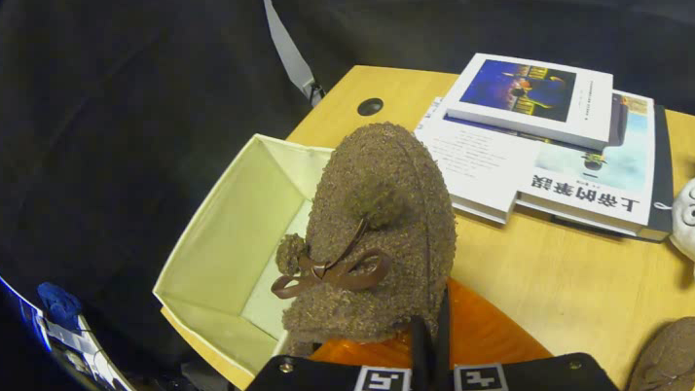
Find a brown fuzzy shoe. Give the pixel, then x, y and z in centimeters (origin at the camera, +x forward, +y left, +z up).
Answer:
[375, 231], at (12.6, -1.1, -1.7)

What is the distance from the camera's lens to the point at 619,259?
28.5cm

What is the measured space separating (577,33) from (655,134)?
273 mm

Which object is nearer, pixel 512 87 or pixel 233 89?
pixel 512 87

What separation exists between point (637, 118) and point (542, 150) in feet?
0.570

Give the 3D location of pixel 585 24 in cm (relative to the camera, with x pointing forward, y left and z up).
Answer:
(37.3, -40.9, 35.1)

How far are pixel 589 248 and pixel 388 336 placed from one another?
0.355 m

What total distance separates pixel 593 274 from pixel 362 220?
1.128 ft

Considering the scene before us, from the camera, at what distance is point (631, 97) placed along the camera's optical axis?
319 mm

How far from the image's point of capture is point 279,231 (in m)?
0.507

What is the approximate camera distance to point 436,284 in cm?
11.6

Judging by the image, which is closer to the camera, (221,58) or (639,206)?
(639,206)

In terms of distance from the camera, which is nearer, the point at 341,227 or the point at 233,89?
the point at 341,227

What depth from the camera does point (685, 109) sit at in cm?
34.1

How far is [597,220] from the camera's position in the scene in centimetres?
28.2

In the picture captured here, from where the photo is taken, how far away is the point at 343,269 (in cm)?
12.1

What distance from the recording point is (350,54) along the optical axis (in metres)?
0.793

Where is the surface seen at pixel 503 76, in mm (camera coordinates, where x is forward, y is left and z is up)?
(408, -230, 207)

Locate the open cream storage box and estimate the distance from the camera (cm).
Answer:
(228,241), 41.8 cm
